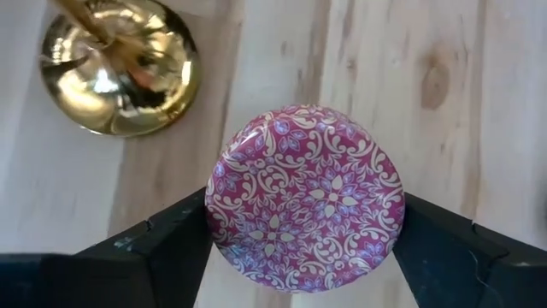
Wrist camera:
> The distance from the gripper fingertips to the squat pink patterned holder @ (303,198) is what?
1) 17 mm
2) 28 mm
2
